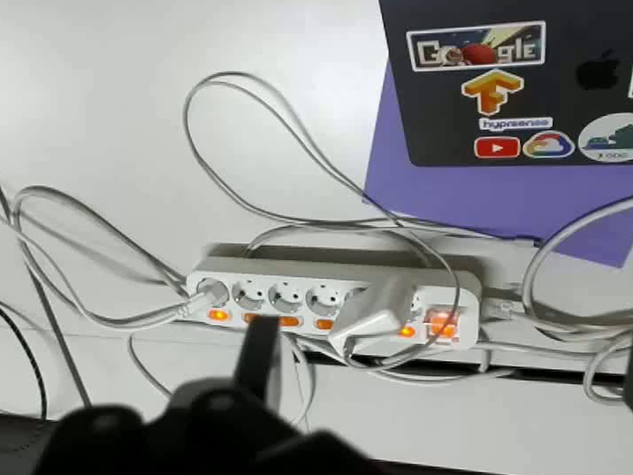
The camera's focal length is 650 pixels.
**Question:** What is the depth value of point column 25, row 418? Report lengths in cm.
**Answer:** 100.7 cm

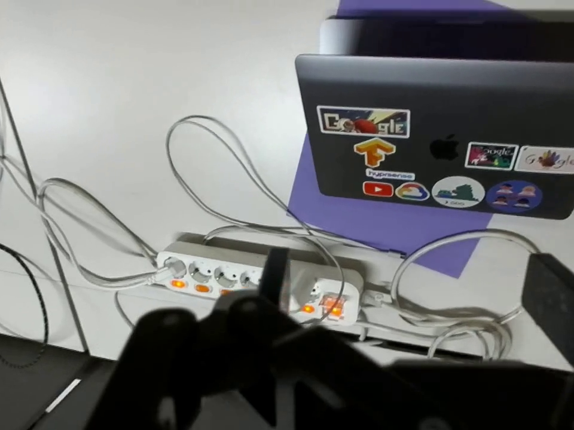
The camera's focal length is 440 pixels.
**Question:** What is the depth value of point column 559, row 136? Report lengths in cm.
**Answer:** 40.1 cm

